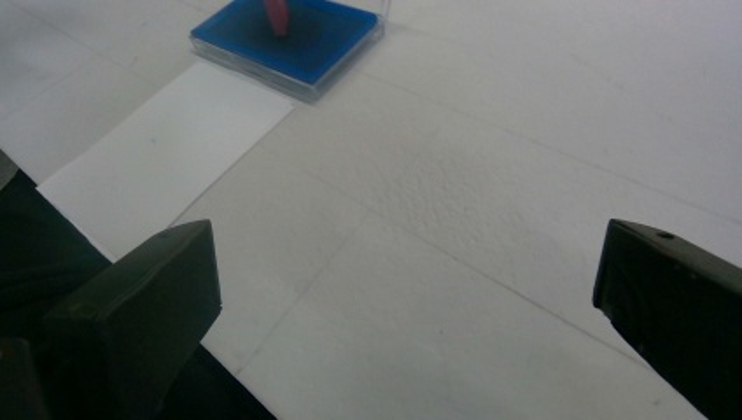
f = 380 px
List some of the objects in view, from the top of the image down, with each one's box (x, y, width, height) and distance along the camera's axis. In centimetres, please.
blue ink pad: [191, 0, 192, 102]; 28.5 cm
white paper sheet: [38, 63, 254, 198]; 24.8 cm

